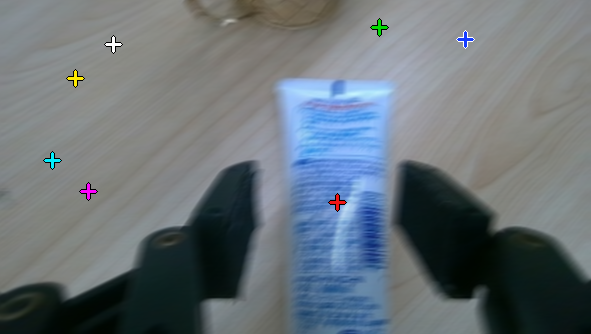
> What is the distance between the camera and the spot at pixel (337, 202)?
5.0 inches
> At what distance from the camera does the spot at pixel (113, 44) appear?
7.2 inches
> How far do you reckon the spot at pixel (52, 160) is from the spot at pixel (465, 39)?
9.6 inches
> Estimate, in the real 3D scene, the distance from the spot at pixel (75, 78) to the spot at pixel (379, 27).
7.2 inches
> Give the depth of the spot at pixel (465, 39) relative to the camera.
6.9 inches
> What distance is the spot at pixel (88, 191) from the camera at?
6.4 inches
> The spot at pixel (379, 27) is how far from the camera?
7.1 inches
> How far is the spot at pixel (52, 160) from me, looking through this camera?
6.5 inches
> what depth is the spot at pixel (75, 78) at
7.0 inches
